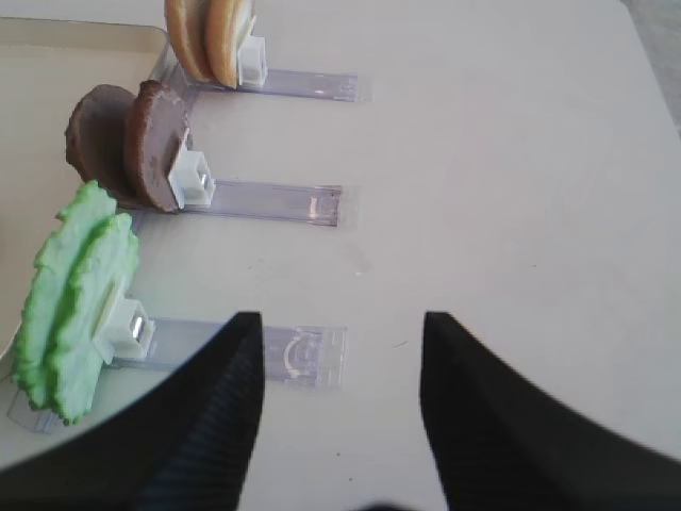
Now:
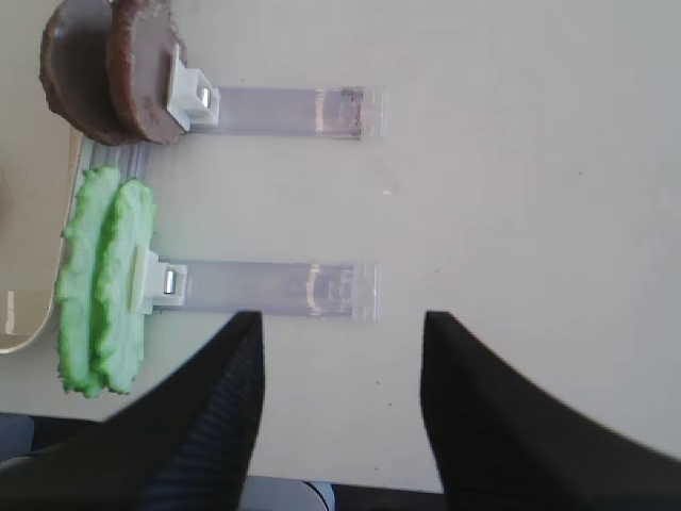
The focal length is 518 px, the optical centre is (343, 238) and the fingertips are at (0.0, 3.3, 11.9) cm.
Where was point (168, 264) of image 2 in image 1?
[139, 304]
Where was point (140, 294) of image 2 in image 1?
[107, 321]
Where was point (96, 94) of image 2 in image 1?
[109, 156]
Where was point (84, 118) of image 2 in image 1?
[94, 169]
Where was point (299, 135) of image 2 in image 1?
[281, 221]
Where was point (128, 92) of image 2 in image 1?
[139, 143]
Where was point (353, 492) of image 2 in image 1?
out of view
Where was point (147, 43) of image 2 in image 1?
[163, 118]
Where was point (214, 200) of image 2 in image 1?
[195, 269]
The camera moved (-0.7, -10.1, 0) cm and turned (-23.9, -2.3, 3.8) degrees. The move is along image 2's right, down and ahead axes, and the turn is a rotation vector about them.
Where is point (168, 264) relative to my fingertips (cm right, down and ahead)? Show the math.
In image 1: (139, 304)
Lens distortion: small
With the camera's turn undone = (139, 304) rotated by (23.9, 2.3, -3.8) degrees = (155, 97)
Parallax in y = 97 - 264 = -167 px
Pixels from centre = 97 - 238 = -141 px
Depth = (focal length * move down - pixels from centre * move ahead) / parallax = (518 * (-10.1) - (-141) * 0) / (-167) = (-5231.8 - 0) / (-167) = -5231.8 / (-167) = 31.3 cm
Right of the camera = (x - centre x) * depth / focal length = (168 - 343) * 31.3 / 518 = -10.6 cm
Down from the camera = (y - centre y) * depth / focal length = (264 - 238) * 31.3 / 518 = 1.6 cm
Offset = (right, down, depth) - fingertips = (-10.6, 1.6, 31.3) - (0.0, 3.3, 11.9) = (-10.6, -1.7, 19.4) cm
Between the fingers? no
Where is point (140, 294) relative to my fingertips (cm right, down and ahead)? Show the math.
In image 1: (107, 321)
Lens distortion: small
With the camera's turn undone = (107, 321) rotated by (23.9, 2.3, -3.8) degrees = (127, 117)
Parallax in y = 117 - 294 = -177 px
Pixels from centre = 117 - 238 = -121 px
Depth = (focal length * move down - pixels from centre * move ahead) / parallax = (518 * (-10.1) - (-121) * 0) / (-177) = (-5231.8 - 0) / (-177) = -5231.8 / (-177) = 29.6 cm
Right of the camera = (x - centre x) * depth / focal length = (140 - 343) * 29.6 / 518 = -11.6 cm
Down from the camera = (y - centre y) * depth / focal length = (294 - 238) * 29.6 / 518 = 3.2 cm
Offset = (right, down, depth) - fingertips = (-11.6, 3.2, 29.6) - (0.0, 3.3, 11.9) = (-11.6, -0.1, 17.7) cm
Between the fingers? no
